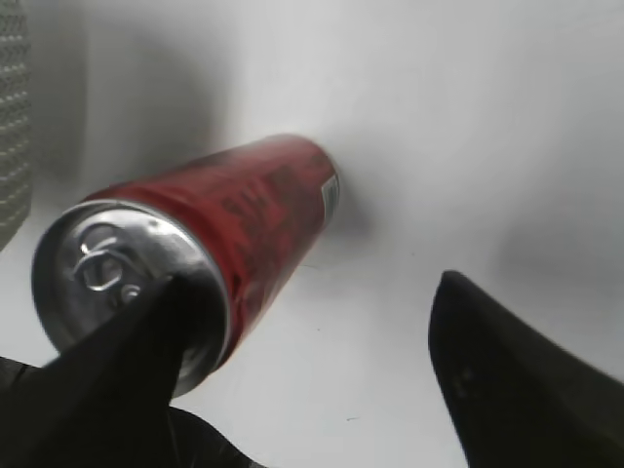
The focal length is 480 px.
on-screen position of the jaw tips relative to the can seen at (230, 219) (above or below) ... below
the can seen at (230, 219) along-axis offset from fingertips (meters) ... 0.014
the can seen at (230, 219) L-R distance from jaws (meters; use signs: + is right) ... -0.020
